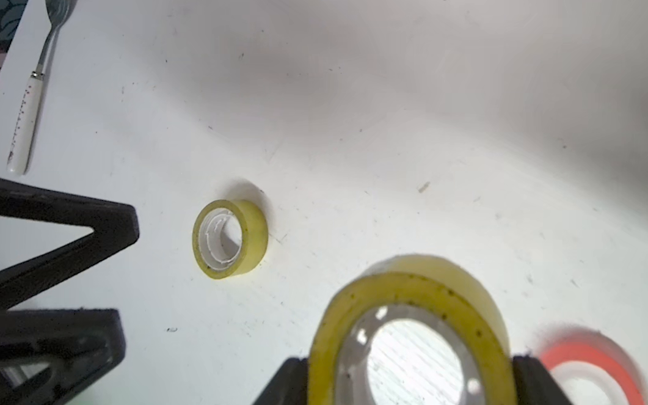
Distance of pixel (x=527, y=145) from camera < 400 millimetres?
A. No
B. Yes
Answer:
B
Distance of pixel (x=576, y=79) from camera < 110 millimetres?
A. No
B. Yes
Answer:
A
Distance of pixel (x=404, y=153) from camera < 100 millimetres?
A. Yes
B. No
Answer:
B
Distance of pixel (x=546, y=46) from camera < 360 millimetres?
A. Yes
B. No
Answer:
A
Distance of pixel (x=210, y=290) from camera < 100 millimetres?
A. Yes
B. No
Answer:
B
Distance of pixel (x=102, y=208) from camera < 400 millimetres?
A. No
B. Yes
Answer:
B
